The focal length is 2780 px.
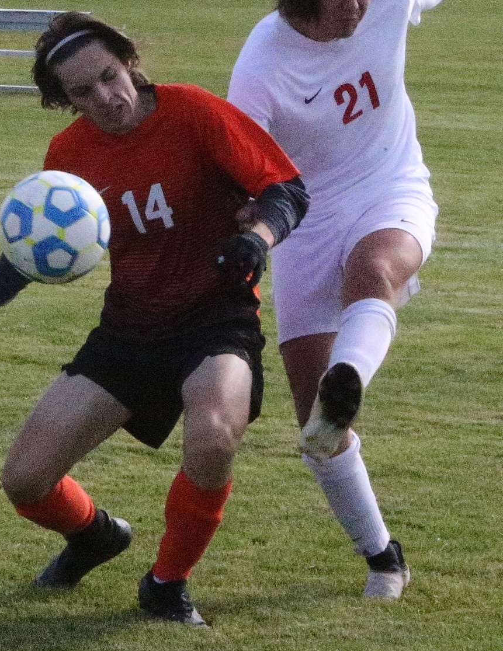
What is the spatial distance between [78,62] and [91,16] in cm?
30

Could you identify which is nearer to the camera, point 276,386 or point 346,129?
point 346,129

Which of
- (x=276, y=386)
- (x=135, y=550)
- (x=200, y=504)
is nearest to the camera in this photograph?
(x=200, y=504)

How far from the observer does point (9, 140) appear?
82.9ft

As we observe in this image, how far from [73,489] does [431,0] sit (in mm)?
2280

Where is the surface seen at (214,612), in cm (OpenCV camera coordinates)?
(-11, 83, 806)

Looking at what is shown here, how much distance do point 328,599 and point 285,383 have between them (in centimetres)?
488

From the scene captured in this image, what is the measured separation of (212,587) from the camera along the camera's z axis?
27.8ft

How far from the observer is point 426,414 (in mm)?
12132

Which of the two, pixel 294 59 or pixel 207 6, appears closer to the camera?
pixel 294 59

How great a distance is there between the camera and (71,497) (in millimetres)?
8314

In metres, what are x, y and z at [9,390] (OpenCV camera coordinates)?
(-1.10, 0.29, 12.58)

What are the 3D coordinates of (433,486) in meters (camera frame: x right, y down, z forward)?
(0.68, 0.60, 10.39)

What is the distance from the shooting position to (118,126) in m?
7.76

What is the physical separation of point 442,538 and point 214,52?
2848cm

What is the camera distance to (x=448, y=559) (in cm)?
896

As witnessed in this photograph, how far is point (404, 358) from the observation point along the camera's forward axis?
13.8 metres

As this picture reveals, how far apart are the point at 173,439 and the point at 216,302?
3.67 metres

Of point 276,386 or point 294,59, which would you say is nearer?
point 294,59

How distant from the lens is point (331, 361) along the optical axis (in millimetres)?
7391

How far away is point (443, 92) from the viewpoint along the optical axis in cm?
3175

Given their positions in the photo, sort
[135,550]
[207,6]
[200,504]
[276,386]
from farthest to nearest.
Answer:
[207,6] > [276,386] > [135,550] > [200,504]

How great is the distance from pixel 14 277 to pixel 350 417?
4.37ft
